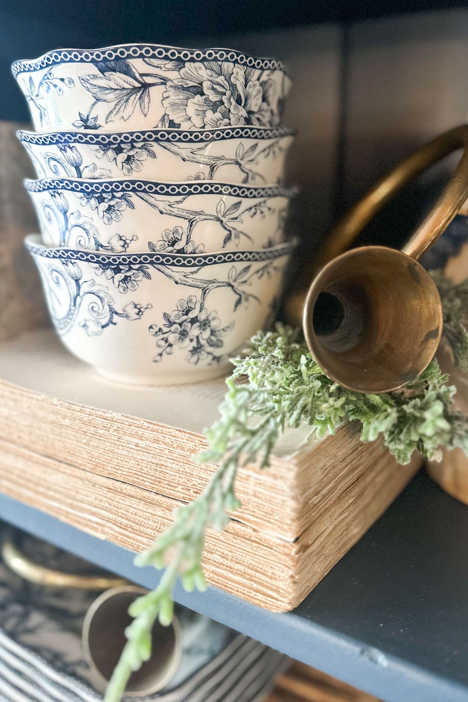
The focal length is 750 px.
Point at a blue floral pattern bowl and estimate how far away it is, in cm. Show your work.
Position in the image: (151, 88)
Opposite edges: (18, 84), (288, 88)
Span in pixels = sqrt((288 - 18)^2 + (88 - 84)^2) = 270 px
Physical span: about 14.0 cm
Distance from the camera = focal length * physical span / span in pixels = 750 * 14.0 / 270 = 38.9 cm
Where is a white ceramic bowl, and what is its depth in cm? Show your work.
Position in the image: (162, 154)
Opposite edges: (27, 151), (284, 154)
Span in pixels = sqrt((284 - 27)^2 + (154 - 151)^2) = 257 px
Physical span: about 13.8 cm
Distance from the camera = focal length * physical span / span in pixels = 750 * 13.8 / 257 = 40.3 cm
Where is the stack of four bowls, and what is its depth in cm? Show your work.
Position in the image: (158, 204)
Opposite edges: (147, 44), (170, 381)
Span in pixels = sqrt((170 - 147)^2 + (381 - 44)^2) = 338 px
Physical span: about 18.6 cm
Distance from the camera = focal length * physical span / span in pixels = 750 * 18.6 / 338 = 41.3 cm
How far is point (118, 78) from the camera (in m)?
0.380
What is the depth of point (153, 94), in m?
0.384
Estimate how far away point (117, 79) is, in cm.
38.0
